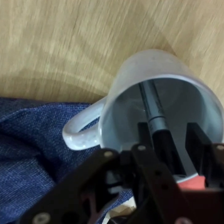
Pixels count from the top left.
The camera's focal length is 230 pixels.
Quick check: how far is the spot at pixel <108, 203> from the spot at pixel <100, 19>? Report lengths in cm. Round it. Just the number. 19
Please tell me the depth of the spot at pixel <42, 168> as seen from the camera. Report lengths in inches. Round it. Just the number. 11
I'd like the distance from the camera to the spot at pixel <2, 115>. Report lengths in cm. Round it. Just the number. 25
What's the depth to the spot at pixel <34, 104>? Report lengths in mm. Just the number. 262
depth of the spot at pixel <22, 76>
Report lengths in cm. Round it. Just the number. 28
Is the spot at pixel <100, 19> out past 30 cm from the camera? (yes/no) no
